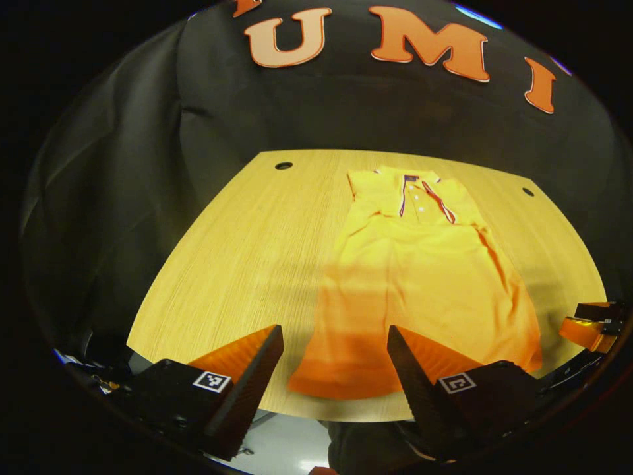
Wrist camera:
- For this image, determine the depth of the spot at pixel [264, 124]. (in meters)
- approx. 0.629 meters
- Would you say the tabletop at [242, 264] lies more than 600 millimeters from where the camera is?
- no
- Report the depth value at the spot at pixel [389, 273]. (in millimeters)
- approx. 268 millimeters
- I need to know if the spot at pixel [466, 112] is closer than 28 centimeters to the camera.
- no
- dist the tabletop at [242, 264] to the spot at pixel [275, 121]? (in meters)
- approx. 0.586 meters
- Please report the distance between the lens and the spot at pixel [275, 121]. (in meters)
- approx. 0.620 meters
